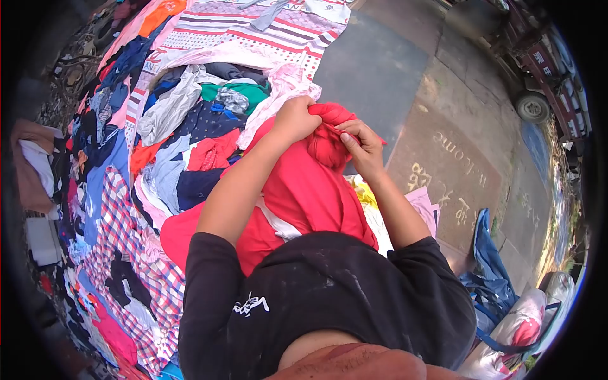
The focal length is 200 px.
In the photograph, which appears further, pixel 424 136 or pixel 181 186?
pixel 424 136

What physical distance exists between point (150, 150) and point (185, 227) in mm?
532

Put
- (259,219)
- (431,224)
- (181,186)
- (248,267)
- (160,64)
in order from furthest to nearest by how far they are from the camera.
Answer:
(160,64)
(431,224)
(181,186)
(259,219)
(248,267)

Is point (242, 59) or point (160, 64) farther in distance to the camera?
point (160, 64)

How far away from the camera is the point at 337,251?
1.047ft

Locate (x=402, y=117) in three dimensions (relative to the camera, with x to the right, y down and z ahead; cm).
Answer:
(55.3, -34.2, 91.3)

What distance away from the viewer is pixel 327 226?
0.459 metres

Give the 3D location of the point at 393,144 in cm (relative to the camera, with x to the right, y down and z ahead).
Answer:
(49.0, -18.9, 92.5)

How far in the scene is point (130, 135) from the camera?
91.4 cm

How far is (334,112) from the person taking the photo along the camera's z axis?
0.392 m

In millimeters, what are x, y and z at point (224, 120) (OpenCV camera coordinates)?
(-289, -230, 675)

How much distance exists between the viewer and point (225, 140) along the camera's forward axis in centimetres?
66.7

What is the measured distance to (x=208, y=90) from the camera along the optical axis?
731 mm

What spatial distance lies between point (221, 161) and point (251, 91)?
0.329m

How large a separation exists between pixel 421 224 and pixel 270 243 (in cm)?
37.2

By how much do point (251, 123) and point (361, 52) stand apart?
30.25 inches

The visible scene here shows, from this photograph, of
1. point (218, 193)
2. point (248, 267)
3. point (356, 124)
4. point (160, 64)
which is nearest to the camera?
point (218, 193)

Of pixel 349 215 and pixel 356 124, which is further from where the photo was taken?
pixel 349 215

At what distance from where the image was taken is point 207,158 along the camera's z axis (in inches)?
25.69

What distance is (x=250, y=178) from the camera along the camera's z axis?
1.067ft

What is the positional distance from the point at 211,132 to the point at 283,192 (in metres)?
0.428

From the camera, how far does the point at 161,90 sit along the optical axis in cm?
78.3

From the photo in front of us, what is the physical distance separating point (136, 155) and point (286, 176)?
89.0 centimetres
